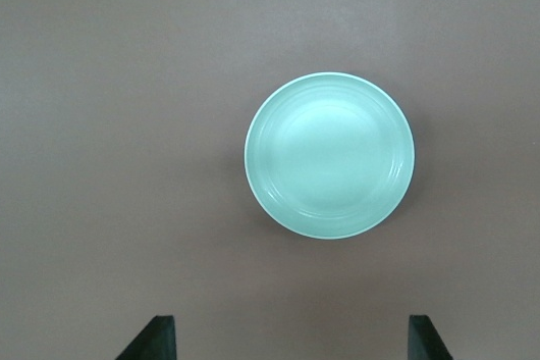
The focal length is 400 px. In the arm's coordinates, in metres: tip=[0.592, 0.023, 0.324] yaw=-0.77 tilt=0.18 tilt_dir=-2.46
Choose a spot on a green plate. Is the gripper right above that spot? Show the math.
Green plate: pixel (329, 147)
Going straight down, the gripper lands at: (315, 154)
Error right in the picture ≈ 0.018 m
Error up in the picture ≈ 0.008 m
Picture right, in the arm's axes = (cos(yaw), sin(yaw)) = (cos(-0.77), sin(-0.77)) = (0.718, -0.696)
Picture up, in the arm's axes = (-sin(yaw), cos(yaw)) = (0.696, 0.718)
Move = error right · picture right + error up · picture up = 0.018 · (0.718, -0.696) + 0.008 · (0.696, 0.718) = (0.018, -0.007) m
New position = tip + move = (0.592, 0.023) + (0.018, -0.007) = (0.610, 0.016) m
Distance to move = √(0.018² + (-0.007)²) = 0.019 m
Lined up (within 0.02 m)? 0.019 < 0.02, so yes
